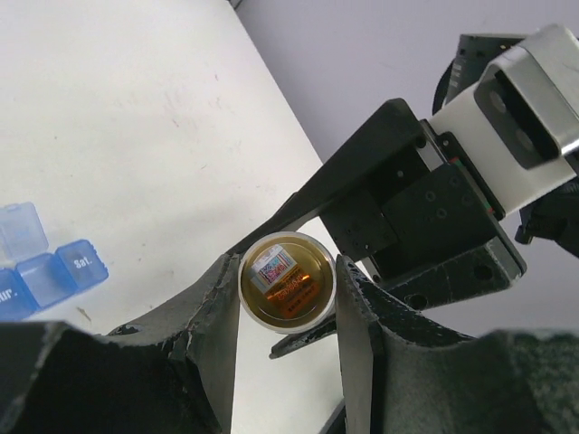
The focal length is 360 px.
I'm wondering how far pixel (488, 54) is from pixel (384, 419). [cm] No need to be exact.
Around 21 centimeters.
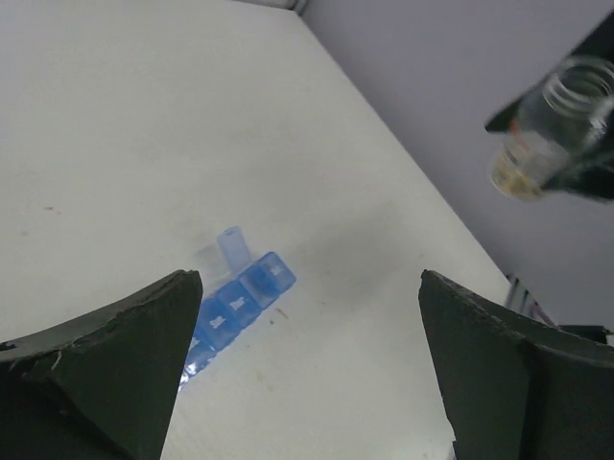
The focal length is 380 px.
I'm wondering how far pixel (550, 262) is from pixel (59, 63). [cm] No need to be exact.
Around 81 centimeters.
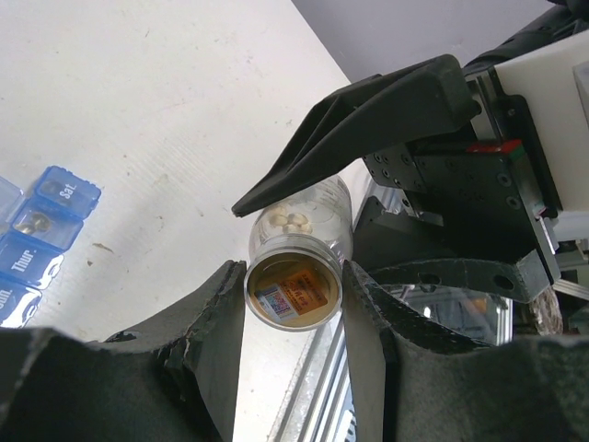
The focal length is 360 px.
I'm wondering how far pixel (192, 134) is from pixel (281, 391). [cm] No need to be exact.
Around 28 centimeters.
